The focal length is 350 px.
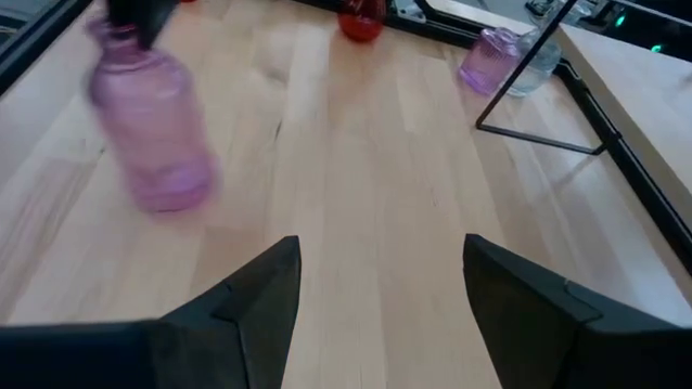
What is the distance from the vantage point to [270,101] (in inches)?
15.09

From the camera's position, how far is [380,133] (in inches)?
15.77

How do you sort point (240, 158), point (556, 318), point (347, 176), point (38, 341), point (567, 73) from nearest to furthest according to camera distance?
point (38, 341)
point (556, 318)
point (240, 158)
point (347, 176)
point (567, 73)

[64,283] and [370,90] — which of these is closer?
[64,283]

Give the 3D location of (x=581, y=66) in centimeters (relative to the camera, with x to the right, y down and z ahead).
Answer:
(21.2, -11.5, 31.4)

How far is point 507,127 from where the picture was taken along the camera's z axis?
19.06 inches

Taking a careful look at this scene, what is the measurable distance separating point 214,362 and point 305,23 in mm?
533

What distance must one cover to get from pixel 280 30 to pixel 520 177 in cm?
36.4

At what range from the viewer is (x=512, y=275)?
0.079 meters

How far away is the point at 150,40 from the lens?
0.189m

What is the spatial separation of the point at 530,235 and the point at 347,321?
0.227 meters

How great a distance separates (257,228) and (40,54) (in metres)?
0.281

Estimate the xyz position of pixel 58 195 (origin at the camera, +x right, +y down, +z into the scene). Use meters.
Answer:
(-0.212, 0.001, 0.257)

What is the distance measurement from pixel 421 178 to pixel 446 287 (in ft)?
0.402

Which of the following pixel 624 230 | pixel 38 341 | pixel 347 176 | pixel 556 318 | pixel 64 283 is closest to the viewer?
pixel 38 341

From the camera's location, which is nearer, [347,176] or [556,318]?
[556,318]

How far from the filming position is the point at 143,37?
0.185m

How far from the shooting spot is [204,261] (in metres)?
0.257

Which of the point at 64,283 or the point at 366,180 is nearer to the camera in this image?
the point at 64,283

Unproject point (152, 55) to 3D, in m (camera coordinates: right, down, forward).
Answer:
(-0.108, -0.078, 0.196)

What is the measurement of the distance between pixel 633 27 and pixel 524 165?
3.032 m

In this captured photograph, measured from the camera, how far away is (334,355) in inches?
9.57

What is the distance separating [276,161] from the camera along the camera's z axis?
33.4cm
